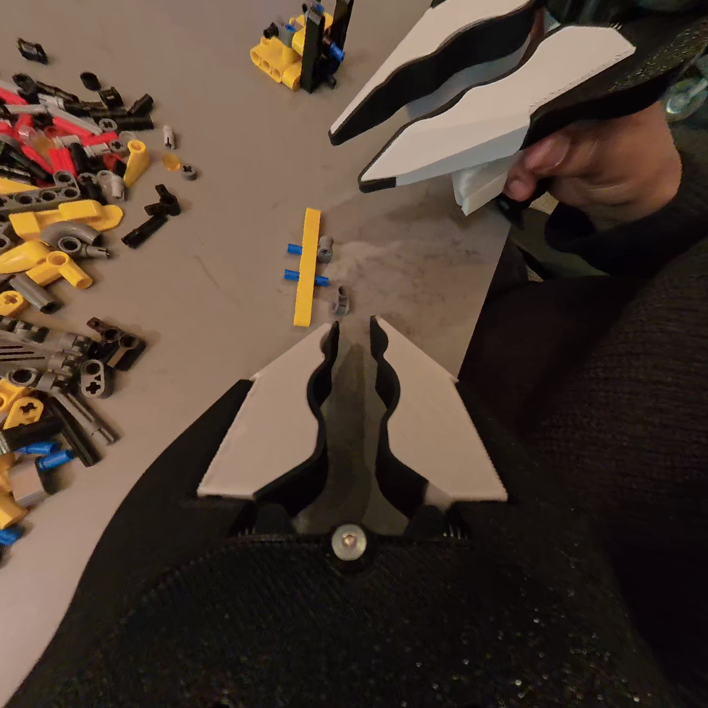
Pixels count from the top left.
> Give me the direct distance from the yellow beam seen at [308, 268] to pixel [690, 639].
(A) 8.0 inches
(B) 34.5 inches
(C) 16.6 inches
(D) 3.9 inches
A
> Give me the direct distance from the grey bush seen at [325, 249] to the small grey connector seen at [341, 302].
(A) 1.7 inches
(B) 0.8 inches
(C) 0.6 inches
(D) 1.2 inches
D
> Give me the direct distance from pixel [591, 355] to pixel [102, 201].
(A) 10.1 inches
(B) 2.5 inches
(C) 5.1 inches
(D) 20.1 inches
A
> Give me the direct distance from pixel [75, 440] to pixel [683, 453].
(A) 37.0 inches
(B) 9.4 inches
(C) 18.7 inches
B
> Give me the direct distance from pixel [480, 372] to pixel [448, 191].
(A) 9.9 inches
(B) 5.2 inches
B
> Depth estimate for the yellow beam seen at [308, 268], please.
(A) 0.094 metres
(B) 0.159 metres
B
